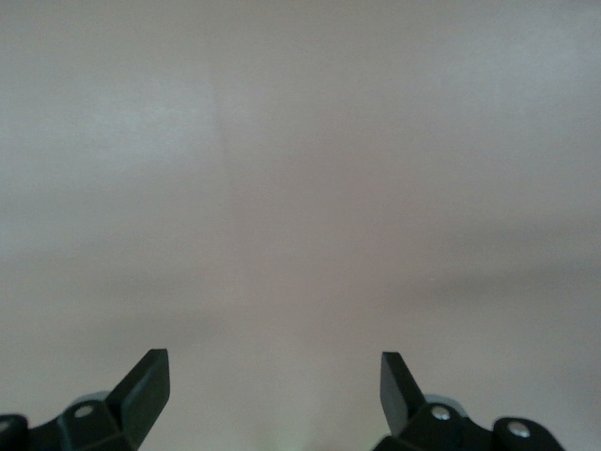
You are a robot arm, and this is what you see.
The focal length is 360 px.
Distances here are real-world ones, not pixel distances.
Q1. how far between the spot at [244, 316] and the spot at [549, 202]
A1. They're about 46.9 cm apart.

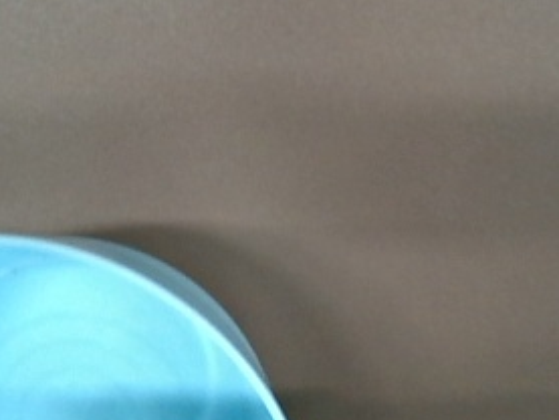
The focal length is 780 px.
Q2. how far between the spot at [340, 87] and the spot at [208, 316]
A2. They're about 6.1 cm apart.

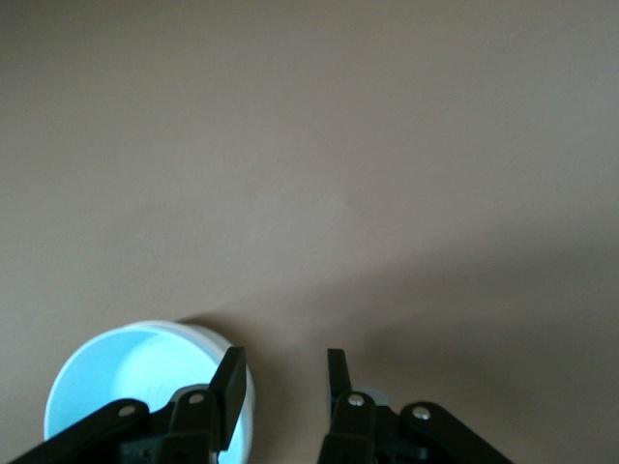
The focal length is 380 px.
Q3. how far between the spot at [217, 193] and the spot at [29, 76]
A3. They're about 18.2 cm apart.

